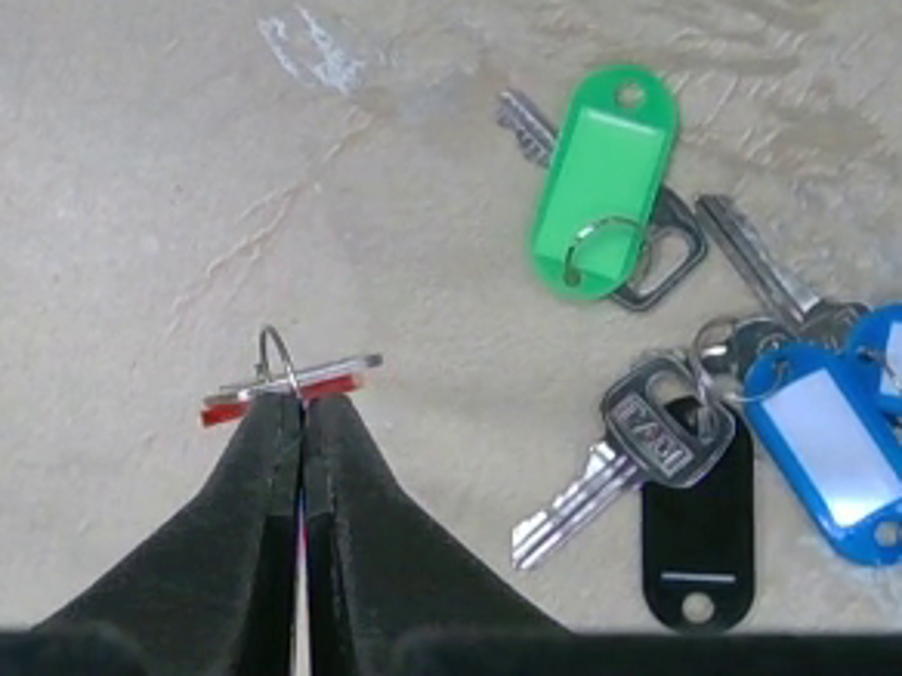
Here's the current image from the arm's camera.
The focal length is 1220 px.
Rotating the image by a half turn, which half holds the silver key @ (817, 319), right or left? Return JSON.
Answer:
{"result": "left"}
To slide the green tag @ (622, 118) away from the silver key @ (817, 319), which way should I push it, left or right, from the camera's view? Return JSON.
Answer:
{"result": "left"}
